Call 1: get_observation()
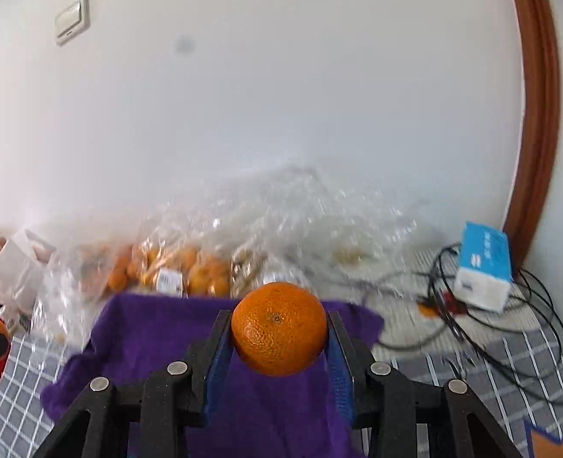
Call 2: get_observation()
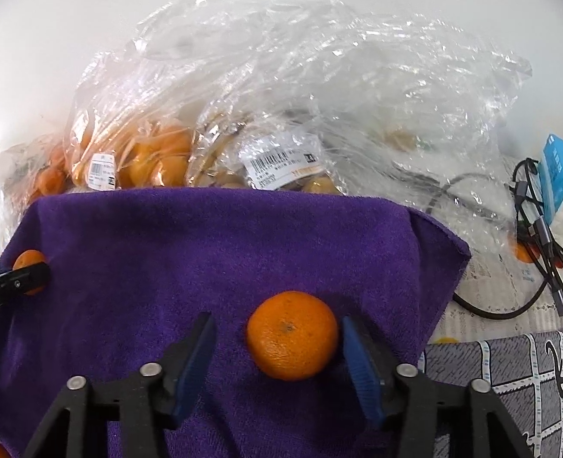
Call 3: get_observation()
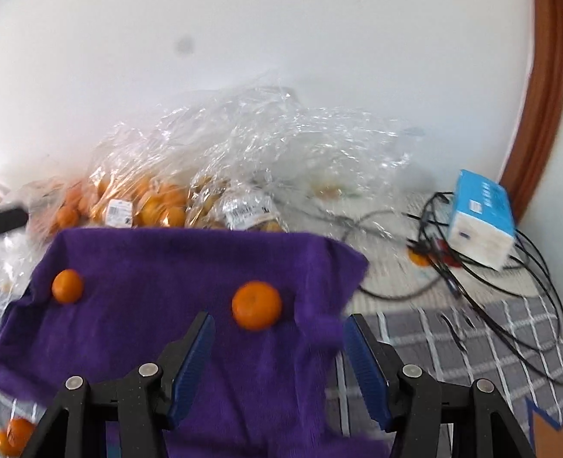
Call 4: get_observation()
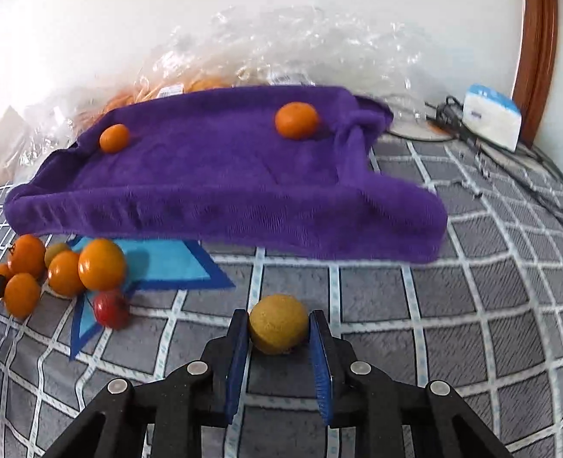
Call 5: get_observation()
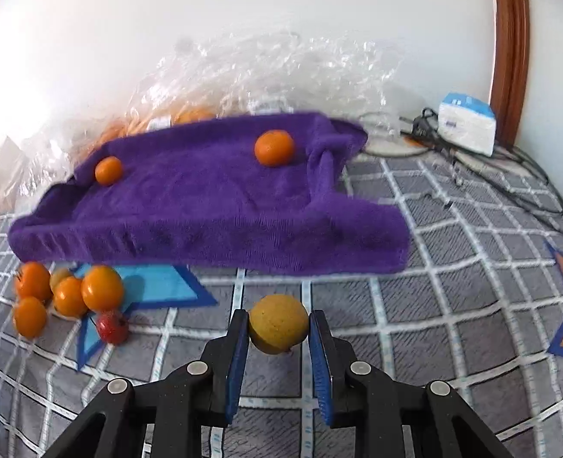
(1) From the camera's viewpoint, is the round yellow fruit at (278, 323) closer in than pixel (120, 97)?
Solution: yes
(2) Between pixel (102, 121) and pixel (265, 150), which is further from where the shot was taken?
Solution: Of the pair pixel (265, 150) and pixel (102, 121), the one farther out is pixel (102, 121).
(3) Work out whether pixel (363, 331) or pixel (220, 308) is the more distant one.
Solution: Checking pixel (363, 331) against pixel (220, 308), the farther from the camera turns out to be pixel (220, 308).
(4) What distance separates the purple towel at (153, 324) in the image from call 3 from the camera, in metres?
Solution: The purple towel at (153, 324) in the image from call 3 appears at a camera distance of 0.214 m.
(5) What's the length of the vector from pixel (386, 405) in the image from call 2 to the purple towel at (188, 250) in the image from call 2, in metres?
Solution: A string stretched from pixel (386, 405) in the image from call 2 to the purple towel at (188, 250) in the image from call 2 would measure 0.144 m.
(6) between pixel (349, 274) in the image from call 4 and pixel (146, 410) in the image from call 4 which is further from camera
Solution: For pixel (349, 274) in the image from call 4 versus pixel (146, 410) in the image from call 4, the deeper object is pixel (349, 274) in the image from call 4.
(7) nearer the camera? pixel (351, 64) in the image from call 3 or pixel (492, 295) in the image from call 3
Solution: Between pixel (351, 64) in the image from call 3 and pixel (492, 295) in the image from call 3, the one closer to the camera is pixel (492, 295) in the image from call 3.
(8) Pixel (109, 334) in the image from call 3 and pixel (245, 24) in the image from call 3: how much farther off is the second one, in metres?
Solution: Pixel (245, 24) in the image from call 3 sits deeper in the scene than pixel (109, 334) in the image from call 3, by 0.061 m.
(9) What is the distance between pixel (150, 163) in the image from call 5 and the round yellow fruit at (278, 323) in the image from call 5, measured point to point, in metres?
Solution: The distance of pixel (150, 163) in the image from call 5 from the round yellow fruit at (278, 323) in the image from call 5 is about 0.298 m.
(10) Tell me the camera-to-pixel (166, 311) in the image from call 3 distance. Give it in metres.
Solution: Along the camera's viewing axis, pixel (166, 311) in the image from call 3 is 0.225 m out.
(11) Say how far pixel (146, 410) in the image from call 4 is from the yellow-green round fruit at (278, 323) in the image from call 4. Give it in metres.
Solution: Measured point to point, pixel (146, 410) in the image from call 4 and the yellow-green round fruit at (278, 323) in the image from call 4 are 0.063 m apart.
